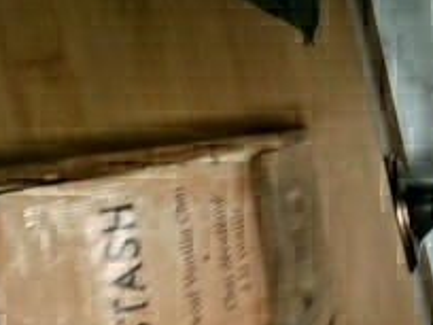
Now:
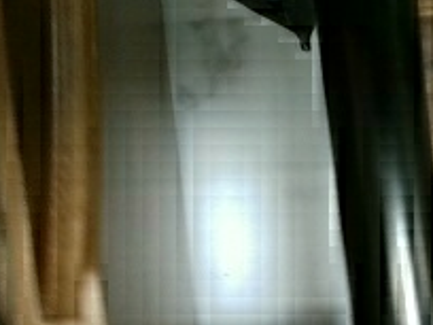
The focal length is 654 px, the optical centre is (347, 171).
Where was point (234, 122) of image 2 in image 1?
out of view
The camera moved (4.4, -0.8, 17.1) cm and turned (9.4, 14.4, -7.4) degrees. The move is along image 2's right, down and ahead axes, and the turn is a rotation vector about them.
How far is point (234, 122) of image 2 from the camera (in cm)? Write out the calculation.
Match in image 1: out of view, so can't triangulate
Depth by eye ≈ 21.0 cm
